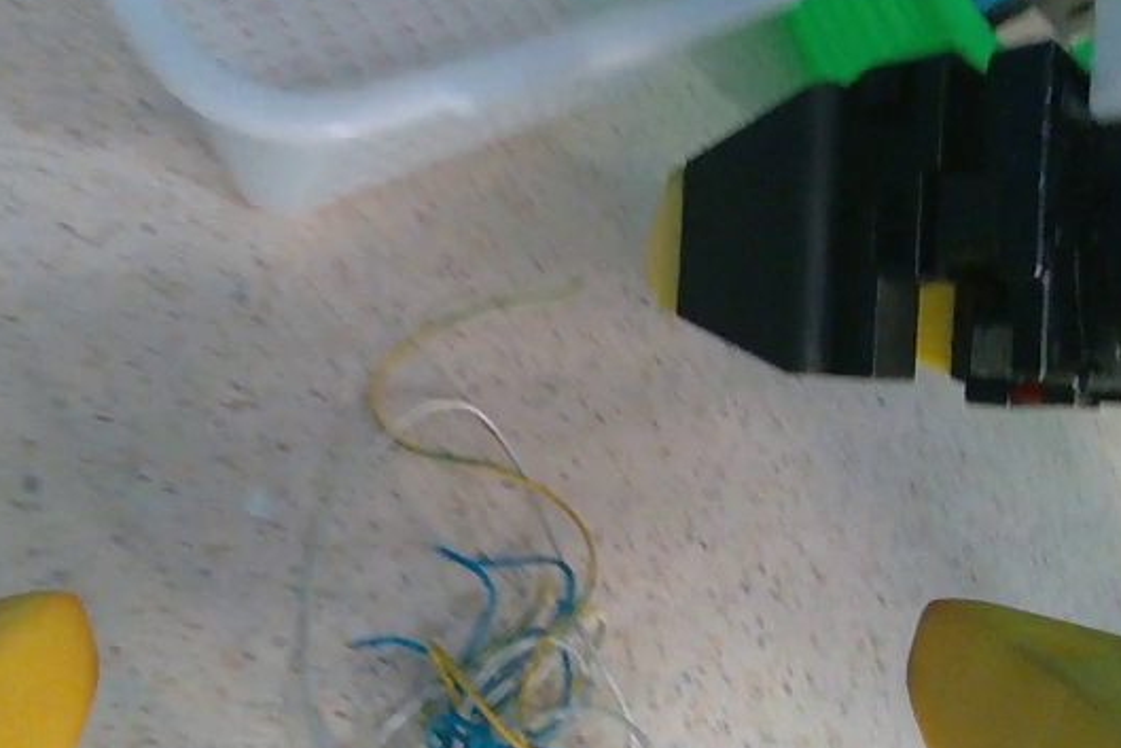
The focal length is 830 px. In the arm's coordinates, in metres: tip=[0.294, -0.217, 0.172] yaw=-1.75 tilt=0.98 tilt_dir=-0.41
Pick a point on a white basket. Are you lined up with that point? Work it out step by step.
White basket: pixel (367, 3)
Where the gripper would land if lowered vertically: (310, 707)
Gap right in the image ≈ -0.008 m, after correcting for the viewing angle (in raw pixels, the point is right of the landing spot)
Gap up in the image ≈ 0.266 m
Image right, in the arm's axes = (cos(yaw), sin(yaw)) = (cos(-1.75), sin(-1.75)) = (-0.178, -0.984)
Image up, in the arm's axes = (-sin(yaw), cos(yaw)) = (0.984, -0.178)
Move = gap right · image right + gap up · image up = -0.008 · (-0.178, -0.984) + 0.266 · (0.984, -0.178) = (0.263, -0.039) m
New position = tip + move = (0.294, -0.217) + (0.263, -0.039) = (0.557, -0.256) m
Length of the move = √(0.263² + (-0.039)²) = 0.266 m
Lined up (within 0.02 m)? 0.266 ≥ 0.02, so no
